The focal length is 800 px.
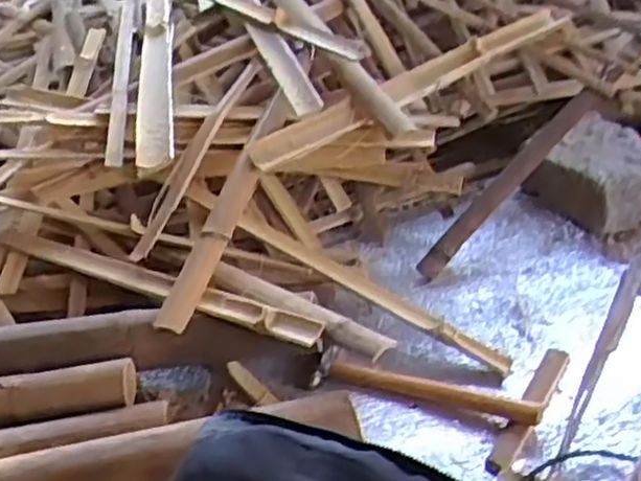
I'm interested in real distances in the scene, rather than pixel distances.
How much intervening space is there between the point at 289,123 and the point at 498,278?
1.104 ft

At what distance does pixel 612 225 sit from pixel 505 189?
146mm

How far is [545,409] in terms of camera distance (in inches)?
32.48

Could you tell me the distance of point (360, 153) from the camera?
103.9cm

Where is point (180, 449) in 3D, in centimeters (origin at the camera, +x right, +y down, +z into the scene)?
(-13.6, 20.2, 76.8)

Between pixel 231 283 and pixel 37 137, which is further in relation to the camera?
pixel 37 137

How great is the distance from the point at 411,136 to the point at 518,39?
0.267 metres

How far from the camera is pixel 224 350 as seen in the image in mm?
899

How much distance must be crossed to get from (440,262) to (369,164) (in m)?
0.160

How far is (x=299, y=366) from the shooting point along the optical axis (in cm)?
94.9

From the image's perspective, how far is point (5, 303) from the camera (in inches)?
39.45

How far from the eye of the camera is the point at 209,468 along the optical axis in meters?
0.608

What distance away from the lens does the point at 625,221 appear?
1.073m

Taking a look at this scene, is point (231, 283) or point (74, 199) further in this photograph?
point (74, 199)

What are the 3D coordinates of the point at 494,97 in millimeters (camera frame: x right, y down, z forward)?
(257, -212, 1193)

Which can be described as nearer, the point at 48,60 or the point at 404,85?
the point at 404,85

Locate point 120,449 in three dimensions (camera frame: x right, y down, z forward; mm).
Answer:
(-194, 203, 770)

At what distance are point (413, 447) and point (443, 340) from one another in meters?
0.137

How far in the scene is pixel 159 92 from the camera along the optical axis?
1103 millimetres

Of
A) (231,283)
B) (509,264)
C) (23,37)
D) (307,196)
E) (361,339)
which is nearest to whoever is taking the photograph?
(361,339)

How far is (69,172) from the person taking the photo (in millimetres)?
1081

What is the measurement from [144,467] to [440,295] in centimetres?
43.2

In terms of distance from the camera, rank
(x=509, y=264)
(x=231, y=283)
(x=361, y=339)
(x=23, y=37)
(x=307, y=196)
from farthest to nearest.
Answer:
(x=23, y=37) > (x=307, y=196) > (x=509, y=264) > (x=231, y=283) > (x=361, y=339)
